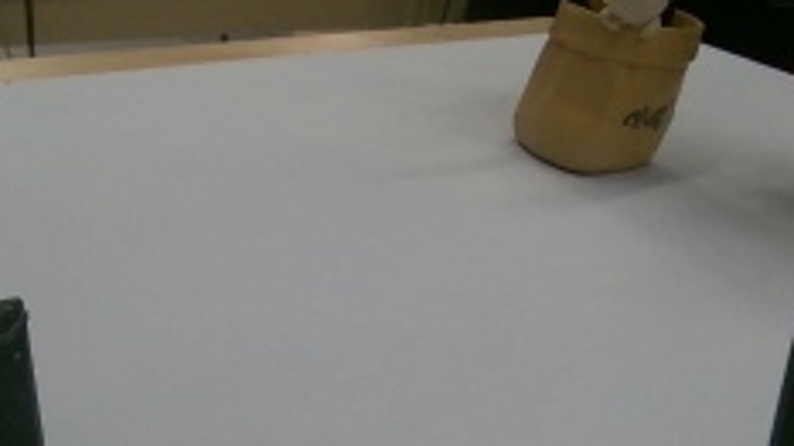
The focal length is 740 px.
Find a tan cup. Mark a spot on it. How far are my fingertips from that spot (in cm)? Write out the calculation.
Where the fingertips would meet: pixel (393, 329), depth: about 11.2 cm
Tan cup: pixel (604, 83), depth: about 36.8 cm
Forward = object depth - fingertip depth = 36.8 - 11.2 = 25.6 cm
Right of the fingertips: about 12.9 cm
Down from the fingertips: about -11.9 cm
Total distance = sqrt(forward^2 + right^2 + down^2) = sqrt(25.6^2 + 12.9^2 + (-11.9)^2) = 31.0 cm
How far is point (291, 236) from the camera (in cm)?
30.6
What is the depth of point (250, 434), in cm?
21.2
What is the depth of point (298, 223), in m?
0.32
